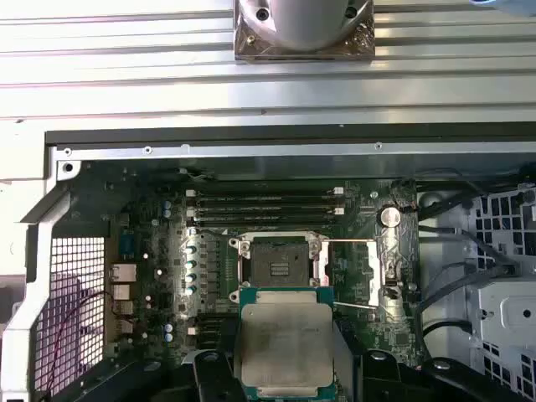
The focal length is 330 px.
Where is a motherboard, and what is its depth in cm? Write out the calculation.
Pixel: (202, 239)
Opposite edges: (136, 269), (418, 272)
Apparent span = √((418 - 136)² + (272 - 269)²) = 282 px
Actual span ≈ 28.2 cm
Depth = focal length × actual span / apparent span = 330 × 28.2 / 282 = 33.0 cm
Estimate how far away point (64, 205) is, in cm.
21.5
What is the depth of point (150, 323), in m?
0.335
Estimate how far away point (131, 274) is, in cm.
31.3
